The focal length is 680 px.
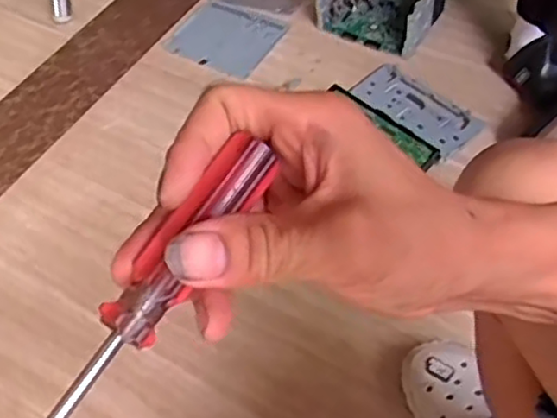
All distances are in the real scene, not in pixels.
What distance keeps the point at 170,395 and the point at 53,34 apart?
0.697 metres

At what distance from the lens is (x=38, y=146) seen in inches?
42.07

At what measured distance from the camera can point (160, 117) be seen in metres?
1.083

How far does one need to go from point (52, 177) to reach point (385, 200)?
0.869m

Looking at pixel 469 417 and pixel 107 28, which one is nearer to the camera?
pixel 469 417

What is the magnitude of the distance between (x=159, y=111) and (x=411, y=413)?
60.2 centimetres

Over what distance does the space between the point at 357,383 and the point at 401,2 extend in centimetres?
67.2

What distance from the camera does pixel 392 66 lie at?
1.093m

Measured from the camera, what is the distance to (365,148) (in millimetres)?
248

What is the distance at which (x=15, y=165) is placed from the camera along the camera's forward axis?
1048 mm

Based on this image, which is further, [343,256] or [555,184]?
[555,184]

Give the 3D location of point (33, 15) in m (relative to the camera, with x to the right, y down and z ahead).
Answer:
(-0.449, -0.355, 1.222)

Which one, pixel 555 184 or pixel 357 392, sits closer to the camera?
pixel 555 184

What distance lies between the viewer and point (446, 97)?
109.9 centimetres

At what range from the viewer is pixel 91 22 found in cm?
124.1

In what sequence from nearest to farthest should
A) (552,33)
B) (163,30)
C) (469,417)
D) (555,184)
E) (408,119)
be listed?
(555,184)
(469,417)
(552,33)
(408,119)
(163,30)

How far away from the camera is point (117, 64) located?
115.9 cm

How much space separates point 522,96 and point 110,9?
2.466ft

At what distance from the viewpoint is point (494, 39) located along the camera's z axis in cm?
111.3

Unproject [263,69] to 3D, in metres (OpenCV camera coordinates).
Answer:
(-0.025, -0.239, 1.151)

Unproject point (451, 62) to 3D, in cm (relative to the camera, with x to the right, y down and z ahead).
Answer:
(28.9, -24.6, 112.5)

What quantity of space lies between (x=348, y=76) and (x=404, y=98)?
0.316 feet

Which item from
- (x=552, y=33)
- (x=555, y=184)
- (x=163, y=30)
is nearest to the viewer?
(x=555, y=184)
